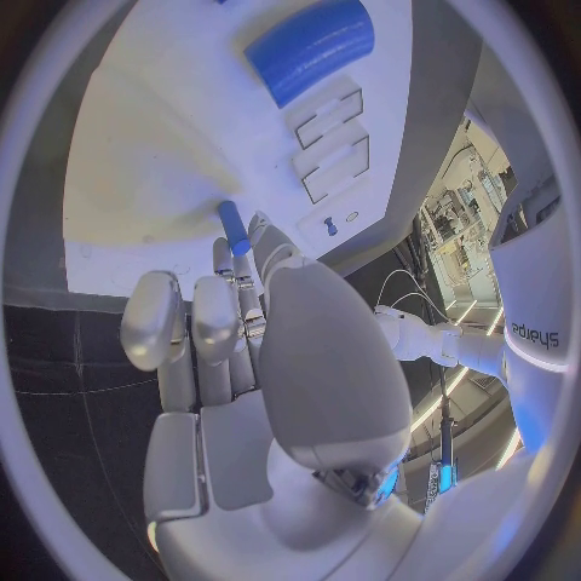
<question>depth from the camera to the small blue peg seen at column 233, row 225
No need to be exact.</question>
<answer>12 cm.</answer>
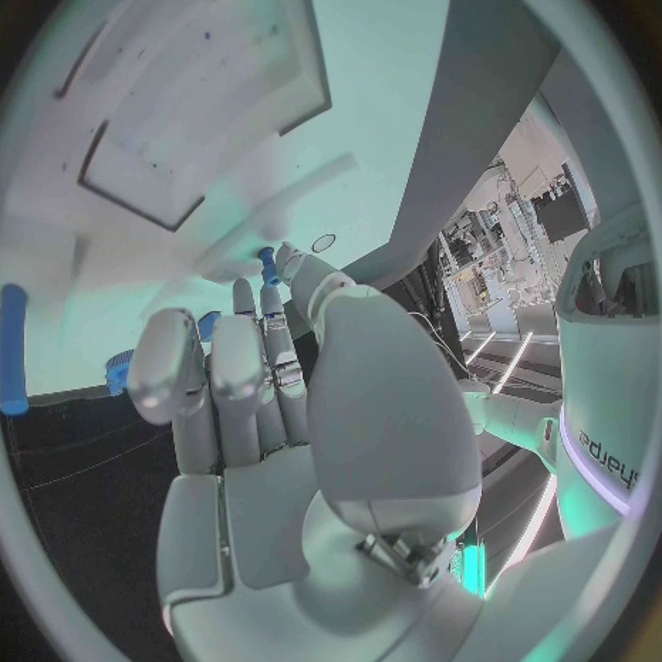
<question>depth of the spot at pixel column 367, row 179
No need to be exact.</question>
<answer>11 cm.</answer>
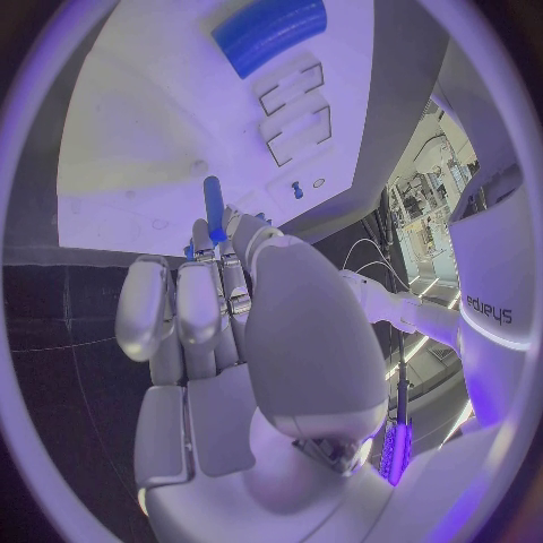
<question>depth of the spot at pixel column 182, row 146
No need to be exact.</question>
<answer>11 cm.</answer>
